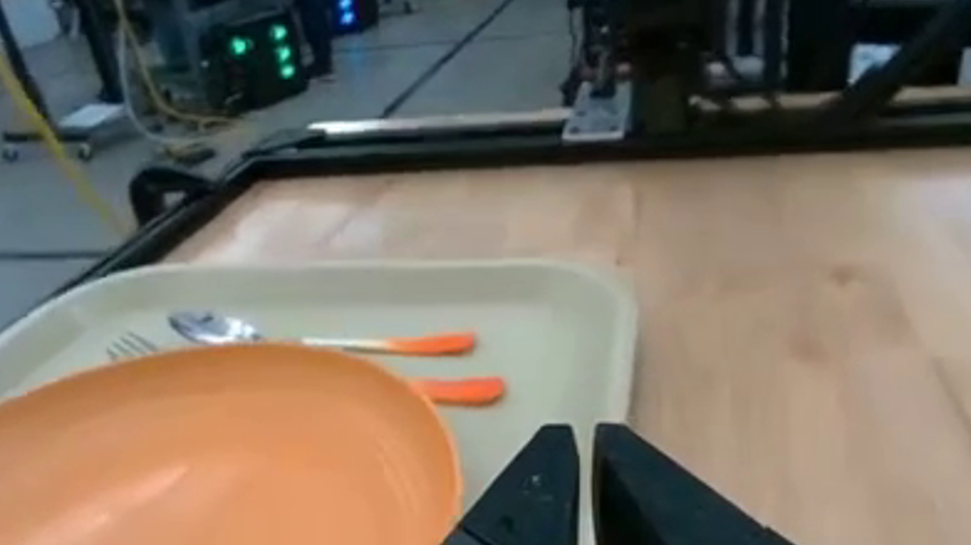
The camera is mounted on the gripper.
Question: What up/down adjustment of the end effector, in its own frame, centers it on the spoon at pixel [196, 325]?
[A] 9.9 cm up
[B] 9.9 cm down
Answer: B

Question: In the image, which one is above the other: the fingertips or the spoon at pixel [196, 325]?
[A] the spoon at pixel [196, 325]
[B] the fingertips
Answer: A

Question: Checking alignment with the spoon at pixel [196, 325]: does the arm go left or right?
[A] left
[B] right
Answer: A

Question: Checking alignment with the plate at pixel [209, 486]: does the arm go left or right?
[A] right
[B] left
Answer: B

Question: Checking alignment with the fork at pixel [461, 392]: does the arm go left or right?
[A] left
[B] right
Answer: A

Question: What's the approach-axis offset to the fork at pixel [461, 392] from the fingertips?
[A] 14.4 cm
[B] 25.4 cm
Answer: B

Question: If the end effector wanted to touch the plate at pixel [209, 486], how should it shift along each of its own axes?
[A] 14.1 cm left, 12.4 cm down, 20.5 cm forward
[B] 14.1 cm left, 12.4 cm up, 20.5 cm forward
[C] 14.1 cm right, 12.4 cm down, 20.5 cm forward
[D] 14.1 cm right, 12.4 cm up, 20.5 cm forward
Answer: A

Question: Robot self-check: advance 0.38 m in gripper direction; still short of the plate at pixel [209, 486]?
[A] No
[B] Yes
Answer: A

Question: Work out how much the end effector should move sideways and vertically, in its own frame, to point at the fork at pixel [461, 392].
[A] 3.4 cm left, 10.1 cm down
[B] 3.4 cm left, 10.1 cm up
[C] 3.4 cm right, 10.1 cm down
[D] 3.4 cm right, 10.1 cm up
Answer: A

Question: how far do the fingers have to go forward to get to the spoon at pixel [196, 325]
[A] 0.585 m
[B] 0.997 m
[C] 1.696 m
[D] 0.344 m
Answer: D

